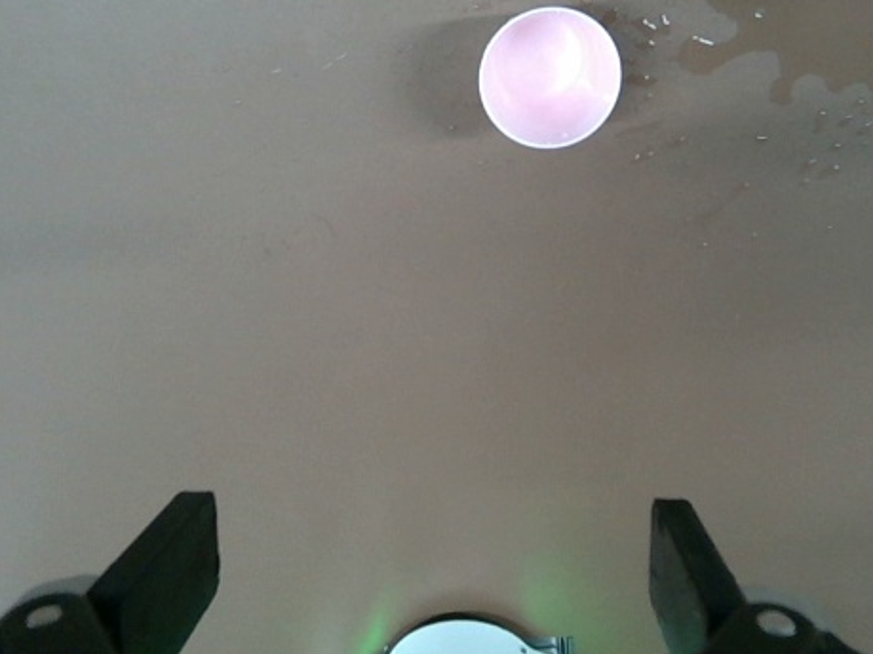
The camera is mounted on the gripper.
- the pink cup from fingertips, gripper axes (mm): right by 52, up by 158 and forward by 319
